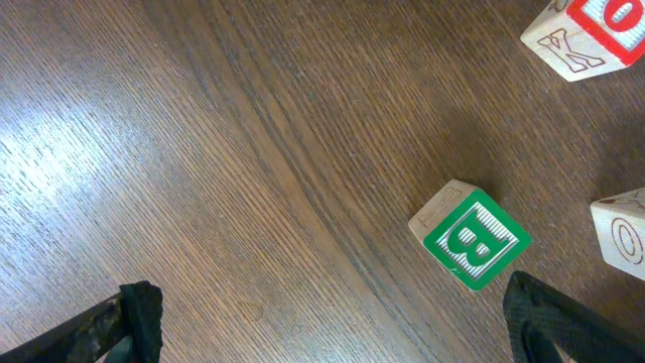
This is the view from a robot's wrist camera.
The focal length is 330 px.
In the pointing direction, the distance still to close between the jaws and the cube @ column 617, row 211 is 4.6 cm.
To line up with the block @ column 462, row 226, the gripper must shift right.
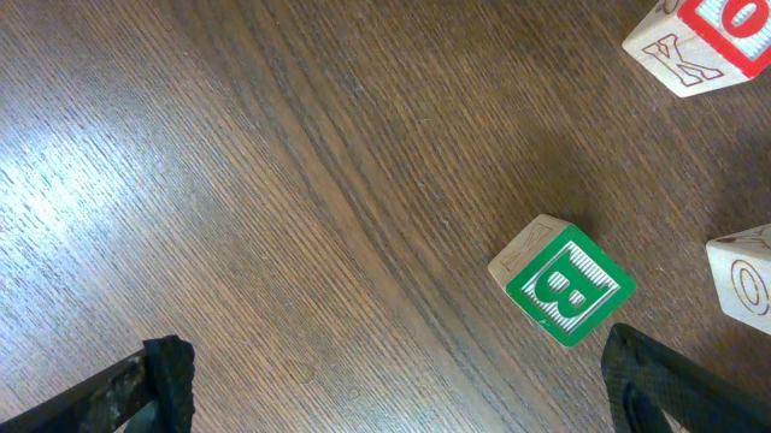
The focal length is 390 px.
In the pointing direction, the distance still to close between the jaws and the block @ column 700, row 41 is 8.9 cm.
To line up with the cube @ column 737, row 251, the gripper must shift right.
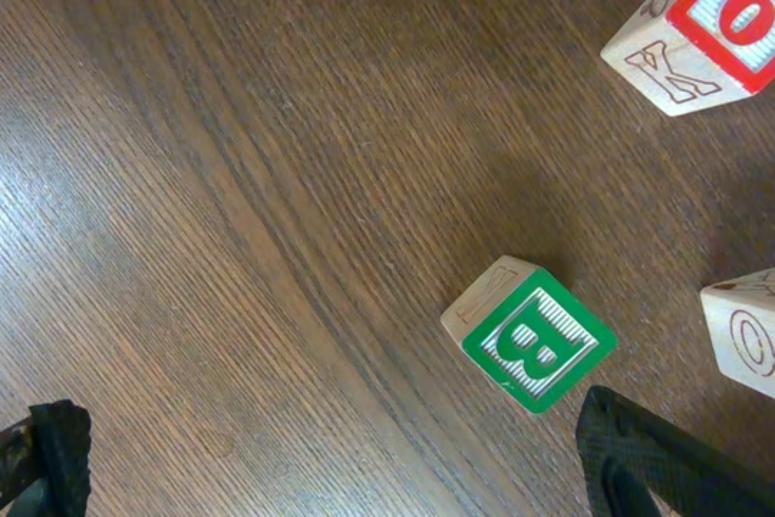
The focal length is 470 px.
In the pointing direction, the distance still to close between the jaws and the block @ column 521, row 325 is 3.3 cm.
To line up with the block @ column 521, row 325, the gripper must shift right.
